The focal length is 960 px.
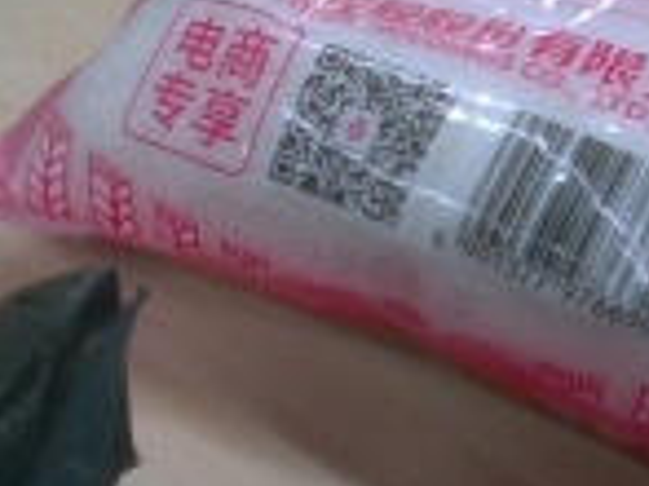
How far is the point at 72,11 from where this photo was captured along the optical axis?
22.4cm

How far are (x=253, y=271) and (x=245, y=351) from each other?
0.80 inches

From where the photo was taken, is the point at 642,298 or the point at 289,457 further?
the point at 289,457

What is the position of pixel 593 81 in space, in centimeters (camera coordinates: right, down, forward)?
(3.7, -2.2, 13.1)

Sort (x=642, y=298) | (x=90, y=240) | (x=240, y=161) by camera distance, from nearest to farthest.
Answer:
1. (x=642, y=298)
2. (x=240, y=161)
3. (x=90, y=240)

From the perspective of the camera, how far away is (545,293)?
124mm

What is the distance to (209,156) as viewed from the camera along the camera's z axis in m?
0.146

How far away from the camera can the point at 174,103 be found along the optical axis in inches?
5.89

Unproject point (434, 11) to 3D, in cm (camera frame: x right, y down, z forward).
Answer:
(1.7, -3.5, 14.4)

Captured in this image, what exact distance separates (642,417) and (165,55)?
90 mm

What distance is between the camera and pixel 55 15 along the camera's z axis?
224mm

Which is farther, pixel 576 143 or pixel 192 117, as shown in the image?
pixel 192 117

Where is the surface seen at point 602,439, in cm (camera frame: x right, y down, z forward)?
(4.4, 3.1, 14.9)

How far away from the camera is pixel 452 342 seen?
0.457ft

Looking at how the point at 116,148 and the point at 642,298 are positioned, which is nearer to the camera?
the point at 642,298

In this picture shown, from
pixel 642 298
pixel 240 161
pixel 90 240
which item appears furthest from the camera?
pixel 90 240

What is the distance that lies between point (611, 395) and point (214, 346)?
0.227 ft

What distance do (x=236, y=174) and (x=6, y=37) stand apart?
10.3 centimetres

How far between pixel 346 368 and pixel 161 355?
32 mm

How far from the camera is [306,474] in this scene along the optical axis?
150mm

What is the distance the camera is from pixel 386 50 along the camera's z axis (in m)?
0.139

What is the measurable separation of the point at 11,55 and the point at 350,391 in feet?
0.376

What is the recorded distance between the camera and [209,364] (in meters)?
0.164
